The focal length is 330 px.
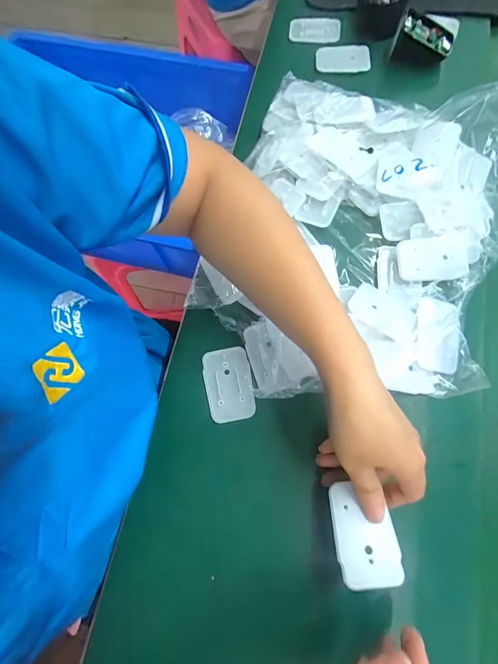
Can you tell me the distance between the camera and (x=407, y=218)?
34.3 centimetres

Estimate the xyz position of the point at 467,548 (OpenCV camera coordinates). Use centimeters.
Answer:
(47.8, 47.2, 71.5)

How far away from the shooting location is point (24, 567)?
15.9cm

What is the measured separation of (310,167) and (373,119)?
0.336 ft

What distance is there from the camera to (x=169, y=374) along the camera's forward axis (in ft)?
1.075

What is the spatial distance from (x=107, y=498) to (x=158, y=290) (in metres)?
0.993

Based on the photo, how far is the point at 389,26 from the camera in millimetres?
436

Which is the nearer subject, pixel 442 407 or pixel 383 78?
pixel 442 407

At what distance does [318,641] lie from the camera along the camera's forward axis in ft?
0.839

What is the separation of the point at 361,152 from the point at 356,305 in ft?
0.601

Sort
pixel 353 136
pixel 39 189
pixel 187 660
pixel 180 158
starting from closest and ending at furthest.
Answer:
1. pixel 39 189
2. pixel 180 158
3. pixel 187 660
4. pixel 353 136

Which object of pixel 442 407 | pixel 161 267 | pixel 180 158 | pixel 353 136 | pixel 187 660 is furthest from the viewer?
pixel 161 267

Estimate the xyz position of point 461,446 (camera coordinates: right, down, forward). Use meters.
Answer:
(0.197, 0.106, 0.303)

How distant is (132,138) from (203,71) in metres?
0.562

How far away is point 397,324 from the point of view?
0.316m

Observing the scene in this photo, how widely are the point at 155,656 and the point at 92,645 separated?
0.162 ft

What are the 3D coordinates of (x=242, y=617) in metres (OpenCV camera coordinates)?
(-0.006, 0.235, 0.269)

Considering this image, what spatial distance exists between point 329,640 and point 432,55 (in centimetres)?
63.3

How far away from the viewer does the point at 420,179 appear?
33.9 cm

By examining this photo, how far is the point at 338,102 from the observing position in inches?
14.80

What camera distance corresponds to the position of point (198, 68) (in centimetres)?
60.8

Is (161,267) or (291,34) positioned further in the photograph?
(161,267)
